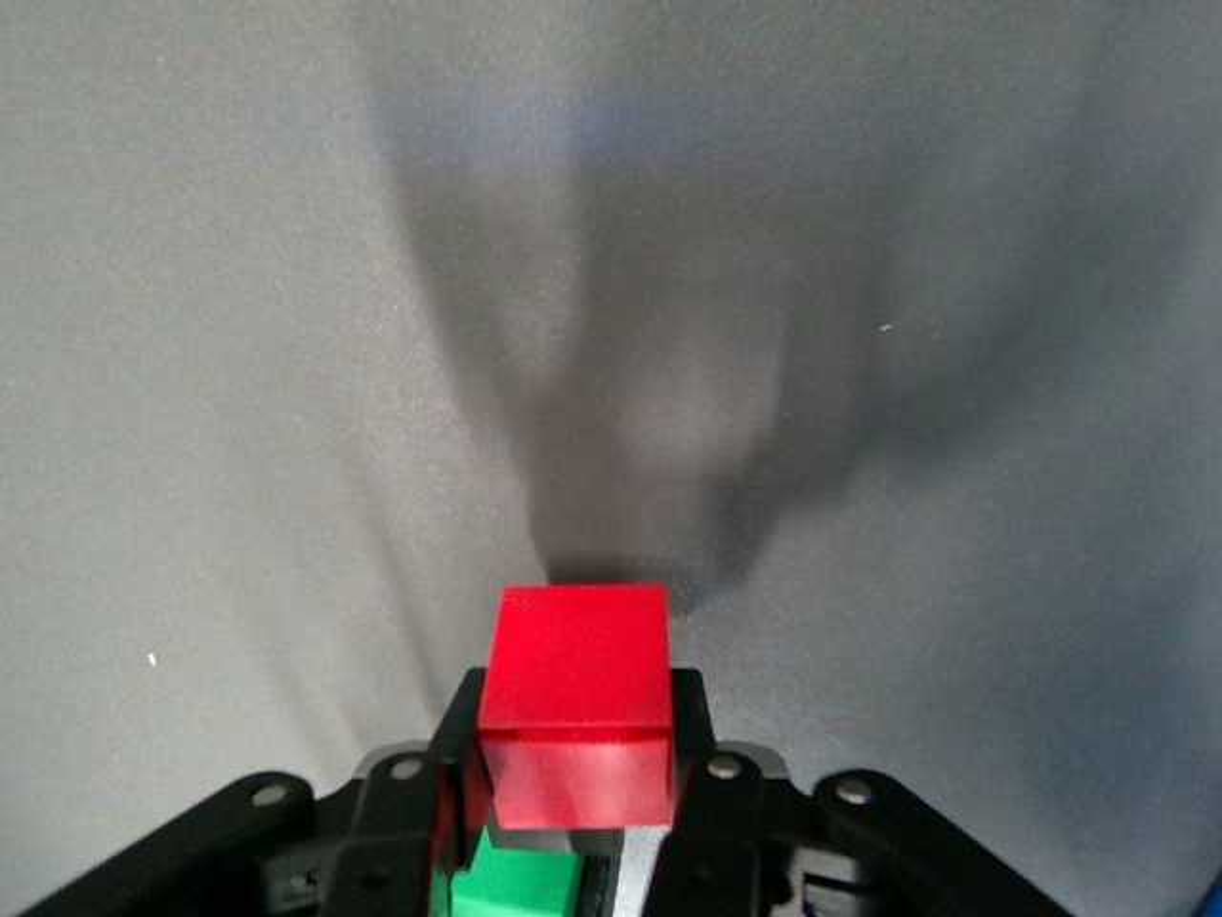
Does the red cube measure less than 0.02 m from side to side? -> no
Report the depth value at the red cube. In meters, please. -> approximately 0.131 m
